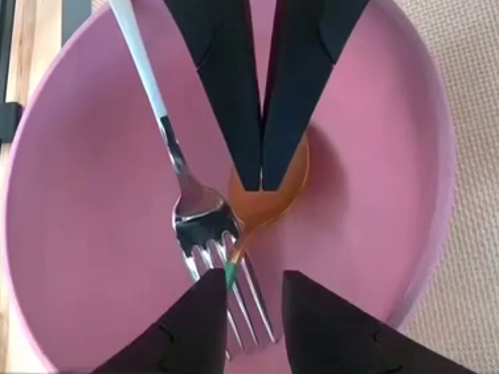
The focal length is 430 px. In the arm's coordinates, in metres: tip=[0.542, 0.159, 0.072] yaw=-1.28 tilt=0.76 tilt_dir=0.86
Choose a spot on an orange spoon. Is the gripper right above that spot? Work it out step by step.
Orange spoon: at (268, 200)
Going straight down, the gripper lands at: (315, 299)
Gap right in the image: about -0.012 m
Gap up in the image: about 0.037 m
Image right, in the arm's axes = (cos(yaw), sin(yaw)) = (cos(-1.28), sin(-1.28)) = (0.287, -0.958)
Image up, in the arm's axes = (-sin(yaw), cos(yaw)) = (0.958, 0.287)
Move = gap right * image right + gap up * image up = -0.012 * (0.287, -0.958) + 0.037 * (0.958, 0.287) = (0.032, 0.022) m
New position = tip + move = (0.542, 0.159) + (0.032, 0.022) = (0.574, 0.181) m
Length of the move = sqrt(0.032^2 + 0.022^2) = 0.039 m
Lined up (within 0.02 m)? 0.039 >= 0.02, so no
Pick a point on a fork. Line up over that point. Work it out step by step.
Fork: at (212, 225)
Going straight down, the gripper lands at: (315, 299)
Gap right in the image: about -0.028 m
Gap up in the image: about 0.026 m
Image right, in the arm's axes = (cos(yaw), sin(yaw)) = (cos(-1.28), sin(-1.28)) = (0.287, -0.958)
Image up, in the arm's axes = (-sin(yaw), cos(yaw)) = (0.958, 0.287)
Move = gap right * image right + gap up * image up = -0.028 * (0.287, -0.958) + 0.026 * (0.958, 0.287) = (0.017, 0.034) m
New position = tip + move = (0.542, 0.159) + (0.017, 0.034) = (0.559, 0.193) m
Length of the move = sqrt(0.017^2 + 0.034^2) = 0.038 m
Lined up before moving (within 0.02 m)? 0.038 >= 0.02, so no
